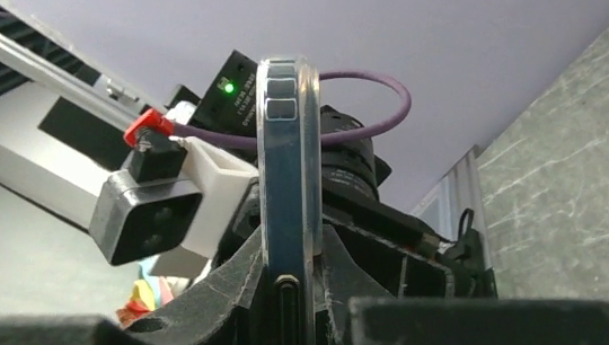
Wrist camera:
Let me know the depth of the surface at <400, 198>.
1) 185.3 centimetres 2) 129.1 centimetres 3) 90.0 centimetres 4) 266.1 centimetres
3
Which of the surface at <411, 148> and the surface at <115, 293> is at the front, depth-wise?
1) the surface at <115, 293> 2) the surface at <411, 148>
2
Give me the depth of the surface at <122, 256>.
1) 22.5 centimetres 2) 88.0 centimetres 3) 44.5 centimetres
1
